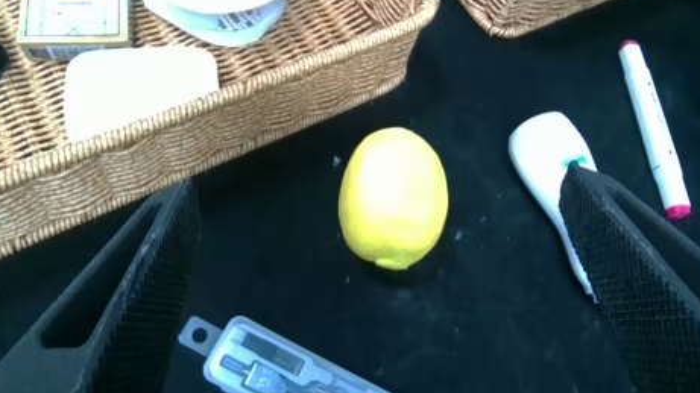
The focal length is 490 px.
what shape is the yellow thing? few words Roughly oval
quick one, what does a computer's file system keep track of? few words Where files are stored
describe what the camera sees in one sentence A yellow lemon sits on a black surface between two dark gripper fingers, with wicker baskets, a white marker with pink ends and some other small items around it.
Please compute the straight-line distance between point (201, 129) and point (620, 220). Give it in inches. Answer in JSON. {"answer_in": 8.5}
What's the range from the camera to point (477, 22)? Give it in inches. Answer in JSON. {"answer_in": 15.7}
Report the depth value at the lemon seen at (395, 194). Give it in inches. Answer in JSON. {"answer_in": 10.0}
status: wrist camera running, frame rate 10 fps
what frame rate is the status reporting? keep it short 10 fps
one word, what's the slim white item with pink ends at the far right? Marker
